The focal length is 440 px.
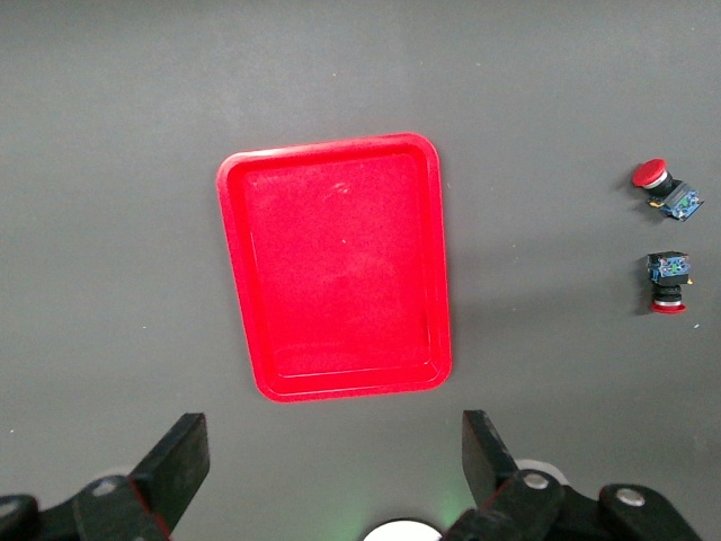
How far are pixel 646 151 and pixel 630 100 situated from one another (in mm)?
65

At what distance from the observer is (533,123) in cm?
52.2

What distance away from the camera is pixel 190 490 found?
0.14 metres

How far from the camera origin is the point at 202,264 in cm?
57.1

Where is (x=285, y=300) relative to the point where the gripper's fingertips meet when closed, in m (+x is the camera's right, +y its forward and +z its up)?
(-0.094, 0.418, 0.029)

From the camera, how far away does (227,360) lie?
1.990 ft

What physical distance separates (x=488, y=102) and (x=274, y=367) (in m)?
0.44

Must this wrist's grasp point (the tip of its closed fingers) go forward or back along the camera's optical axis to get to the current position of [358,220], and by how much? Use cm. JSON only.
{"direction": "forward", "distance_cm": 38.9}

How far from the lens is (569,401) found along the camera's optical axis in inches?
24.39

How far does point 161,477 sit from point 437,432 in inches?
22.37

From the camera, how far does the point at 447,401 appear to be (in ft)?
2.04

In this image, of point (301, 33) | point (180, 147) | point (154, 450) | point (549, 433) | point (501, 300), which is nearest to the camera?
point (154, 450)

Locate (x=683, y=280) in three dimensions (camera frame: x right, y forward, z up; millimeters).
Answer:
(398, 539, -6)

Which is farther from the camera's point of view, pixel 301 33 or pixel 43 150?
pixel 43 150

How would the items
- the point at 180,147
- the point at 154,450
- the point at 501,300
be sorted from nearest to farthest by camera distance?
the point at 154,450 < the point at 180,147 < the point at 501,300

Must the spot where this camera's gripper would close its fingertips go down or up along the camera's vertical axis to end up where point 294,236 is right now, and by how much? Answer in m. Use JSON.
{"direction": "up", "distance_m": 0.112}

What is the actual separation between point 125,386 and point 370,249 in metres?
0.40

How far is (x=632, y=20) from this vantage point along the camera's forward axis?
49.3 centimetres

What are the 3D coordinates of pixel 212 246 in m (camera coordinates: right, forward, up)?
(-0.196, 0.565, 0.038)

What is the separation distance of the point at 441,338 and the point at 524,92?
31.9 cm

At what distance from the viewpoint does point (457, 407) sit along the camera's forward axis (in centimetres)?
62.3

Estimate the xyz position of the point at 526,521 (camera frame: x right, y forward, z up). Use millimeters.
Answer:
(33, 89, -50)

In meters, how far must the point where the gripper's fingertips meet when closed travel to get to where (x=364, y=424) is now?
0.49

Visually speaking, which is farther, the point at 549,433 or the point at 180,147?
the point at 549,433

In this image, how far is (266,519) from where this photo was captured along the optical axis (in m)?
0.68

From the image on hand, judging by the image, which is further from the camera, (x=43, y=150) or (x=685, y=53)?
(x=43, y=150)

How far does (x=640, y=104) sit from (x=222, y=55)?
49.8 centimetres
